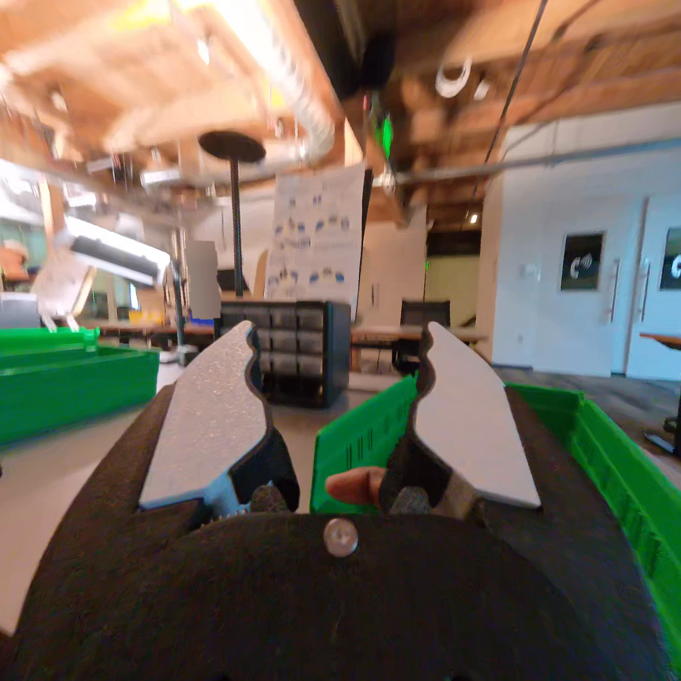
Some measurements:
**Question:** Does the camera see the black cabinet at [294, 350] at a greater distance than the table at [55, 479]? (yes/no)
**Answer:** yes

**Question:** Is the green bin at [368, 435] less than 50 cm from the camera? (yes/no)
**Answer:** yes

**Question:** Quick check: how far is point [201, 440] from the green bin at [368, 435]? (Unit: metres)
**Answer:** 0.249 m

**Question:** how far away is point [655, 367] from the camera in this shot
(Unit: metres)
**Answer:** 3.868 m

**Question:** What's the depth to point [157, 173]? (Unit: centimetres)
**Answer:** 404.0 cm

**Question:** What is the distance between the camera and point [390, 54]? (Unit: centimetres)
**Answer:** 240.1 cm

